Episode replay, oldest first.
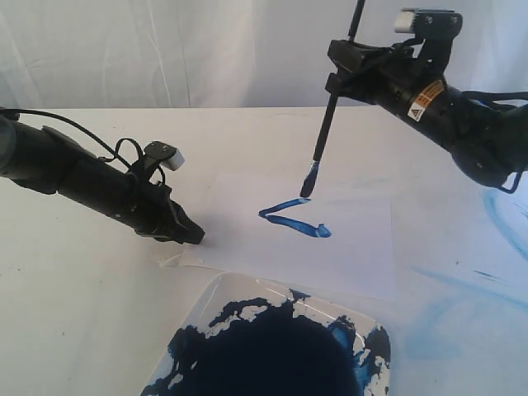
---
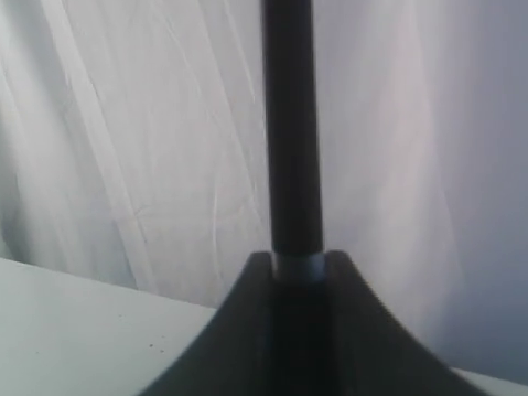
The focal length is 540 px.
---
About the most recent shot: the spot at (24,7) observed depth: 34 inches
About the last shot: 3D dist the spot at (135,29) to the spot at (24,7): 11 inches
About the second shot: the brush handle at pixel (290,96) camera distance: 4 inches
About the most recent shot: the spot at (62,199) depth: 41 inches
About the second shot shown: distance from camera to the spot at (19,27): 36 inches
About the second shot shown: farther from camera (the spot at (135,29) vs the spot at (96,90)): the spot at (96,90)
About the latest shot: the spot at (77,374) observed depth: 24 inches
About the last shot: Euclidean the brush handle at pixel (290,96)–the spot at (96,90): 31 inches
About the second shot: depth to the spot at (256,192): 26 inches
